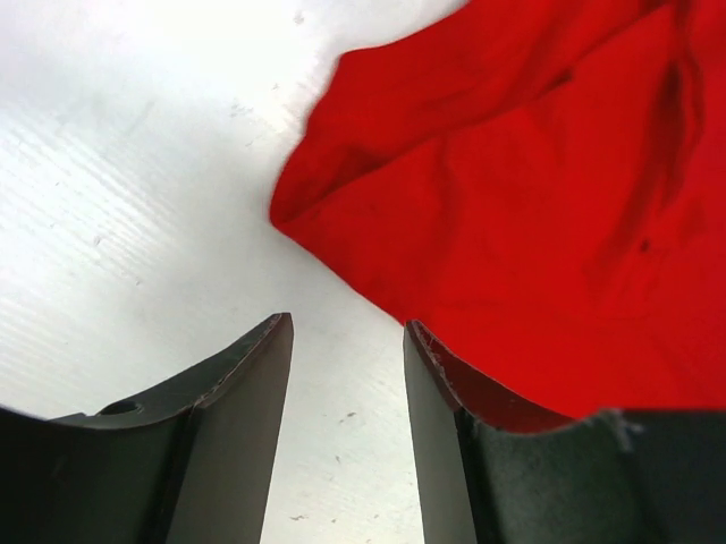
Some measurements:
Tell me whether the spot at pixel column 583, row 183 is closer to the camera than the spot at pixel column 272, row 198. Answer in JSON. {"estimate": false}
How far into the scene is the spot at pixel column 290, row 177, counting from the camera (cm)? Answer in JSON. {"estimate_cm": 20.6}
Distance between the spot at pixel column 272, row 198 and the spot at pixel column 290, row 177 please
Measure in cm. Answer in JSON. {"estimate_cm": 1.3}
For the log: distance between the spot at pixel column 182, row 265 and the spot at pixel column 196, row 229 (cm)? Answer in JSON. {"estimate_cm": 1.9}
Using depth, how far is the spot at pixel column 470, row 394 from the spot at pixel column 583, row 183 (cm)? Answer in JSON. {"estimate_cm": 20.9}
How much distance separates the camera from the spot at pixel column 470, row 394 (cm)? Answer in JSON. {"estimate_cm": 8.3}
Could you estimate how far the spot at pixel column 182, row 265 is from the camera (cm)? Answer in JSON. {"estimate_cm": 20.9}
